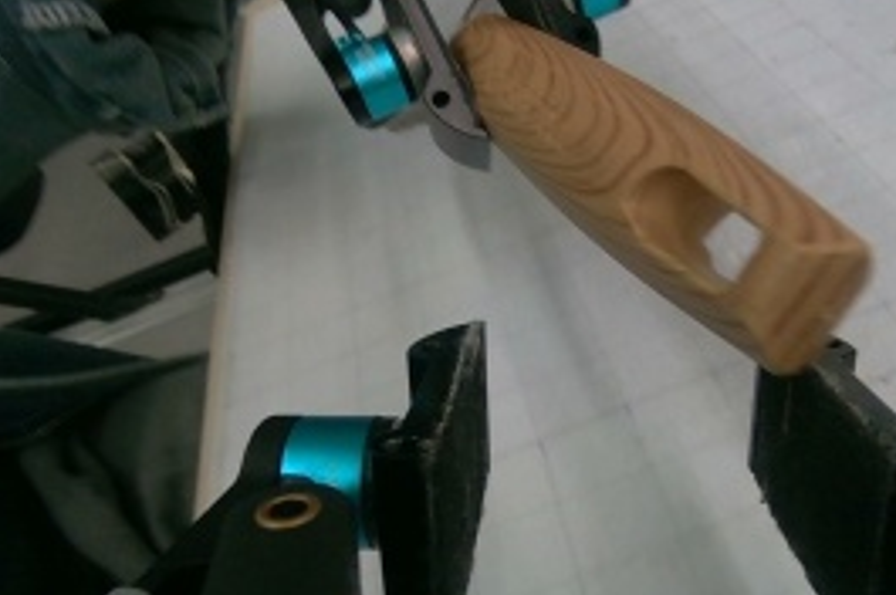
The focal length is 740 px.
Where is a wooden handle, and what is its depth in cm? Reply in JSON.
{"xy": [640, 170], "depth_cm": 9.5}
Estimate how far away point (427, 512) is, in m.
0.07
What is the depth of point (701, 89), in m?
0.27
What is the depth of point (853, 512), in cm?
7.5
